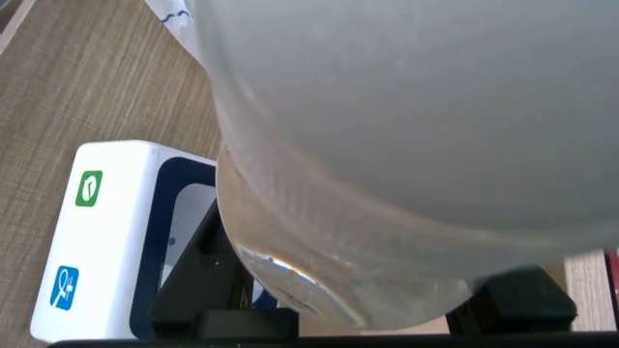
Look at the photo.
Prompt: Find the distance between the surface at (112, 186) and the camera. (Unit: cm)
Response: ~13.7 cm

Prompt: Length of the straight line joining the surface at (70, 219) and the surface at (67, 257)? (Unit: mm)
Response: ~17 mm

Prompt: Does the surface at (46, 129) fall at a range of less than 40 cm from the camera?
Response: yep

